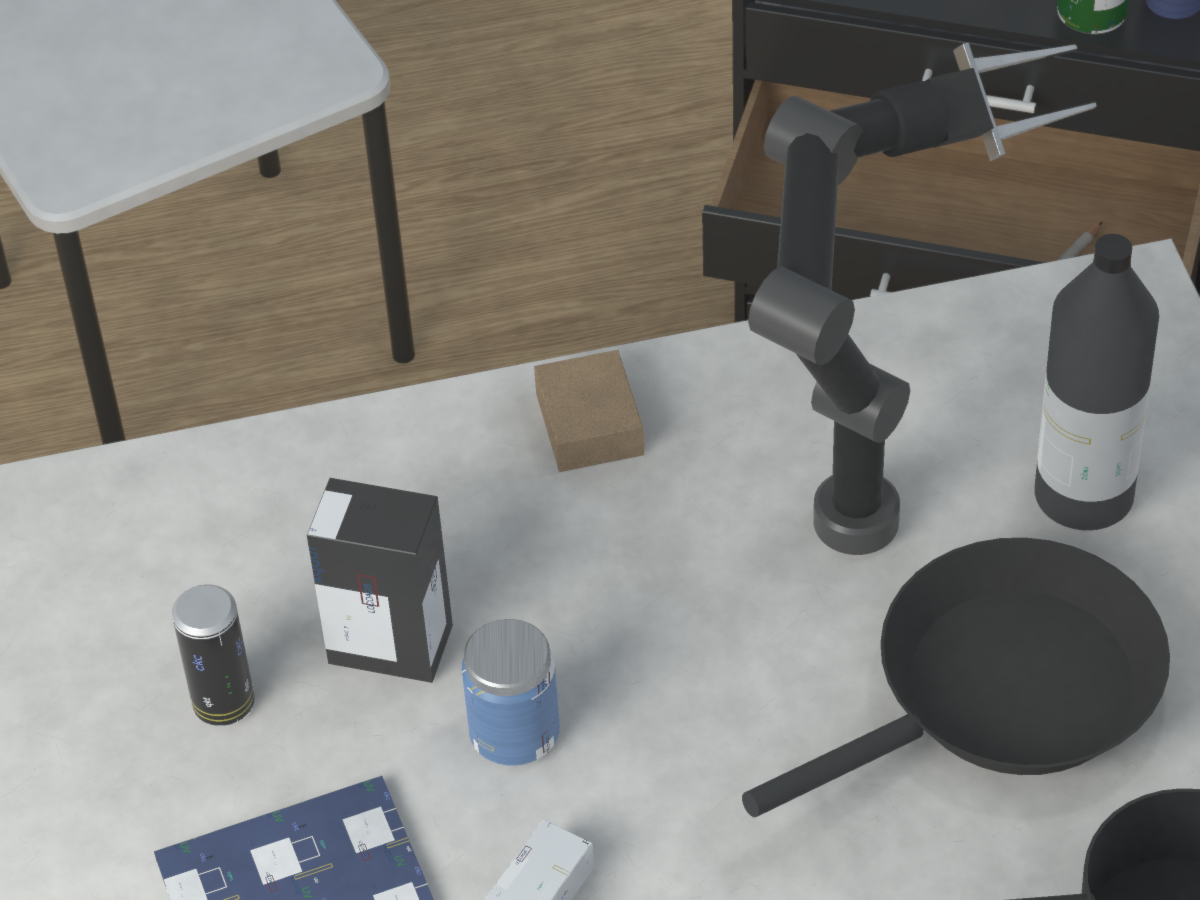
The box @ 381,579 lies at a distance from the spot at pixel 599,699 of about 0.22 m.
The scene depth at the bottle @ 1096,391 is 2.69 m.
The can @ 213,654 and the bottle @ 1096,391 sit about 0.76 m from each other.
Along the camera's viewing axis, the can @ 213,654 is 2.65 m out.
From the viewpoint of this photo, the spot at pixel 1096,849 is 2.53 m away.
From where the picture was taken, the box @ 381,579 is about 2.65 m away.
